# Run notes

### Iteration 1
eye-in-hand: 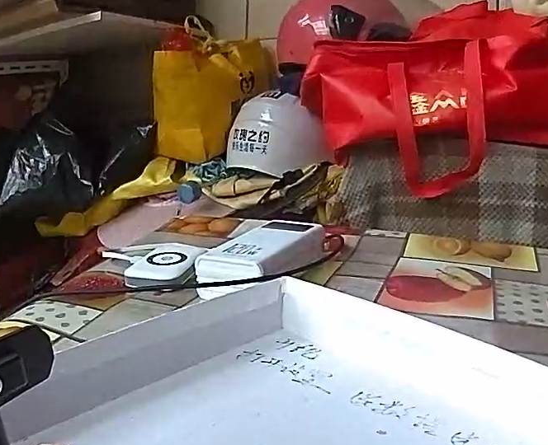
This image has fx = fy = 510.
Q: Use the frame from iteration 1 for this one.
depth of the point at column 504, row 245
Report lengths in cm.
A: 58 centimeters

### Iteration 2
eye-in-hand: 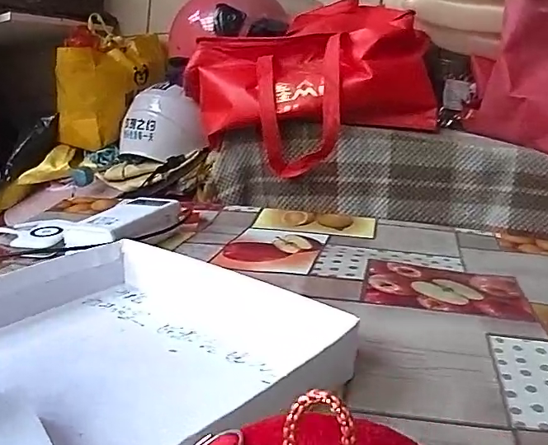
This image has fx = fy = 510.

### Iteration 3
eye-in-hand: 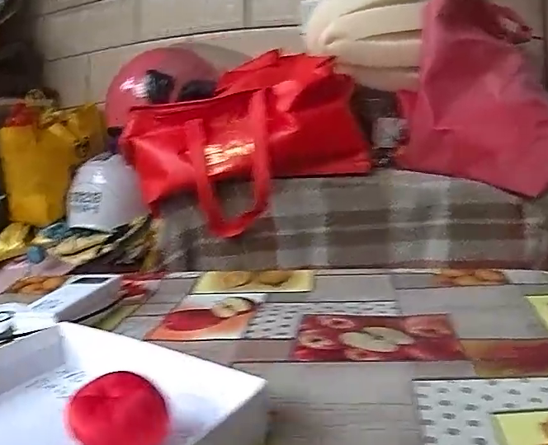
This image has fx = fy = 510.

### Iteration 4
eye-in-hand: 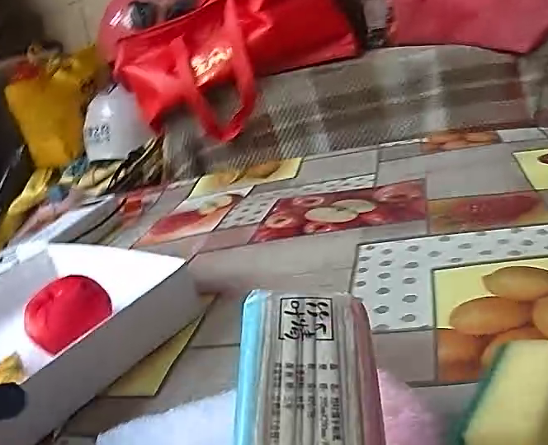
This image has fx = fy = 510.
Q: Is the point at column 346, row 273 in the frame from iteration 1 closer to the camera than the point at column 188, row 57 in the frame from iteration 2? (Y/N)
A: Y
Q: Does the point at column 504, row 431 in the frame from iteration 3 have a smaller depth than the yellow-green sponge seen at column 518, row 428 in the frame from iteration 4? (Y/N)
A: N
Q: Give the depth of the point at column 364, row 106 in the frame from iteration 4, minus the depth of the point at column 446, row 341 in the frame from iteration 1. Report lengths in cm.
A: 50 centimeters
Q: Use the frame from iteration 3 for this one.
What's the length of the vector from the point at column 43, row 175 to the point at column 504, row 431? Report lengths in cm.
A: 96 centimeters
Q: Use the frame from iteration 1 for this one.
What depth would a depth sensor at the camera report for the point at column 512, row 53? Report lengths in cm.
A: 63 centimeters
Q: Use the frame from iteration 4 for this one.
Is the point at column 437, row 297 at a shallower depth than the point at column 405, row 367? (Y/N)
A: N
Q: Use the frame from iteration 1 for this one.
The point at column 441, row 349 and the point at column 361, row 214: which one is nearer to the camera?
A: The point at column 441, row 349
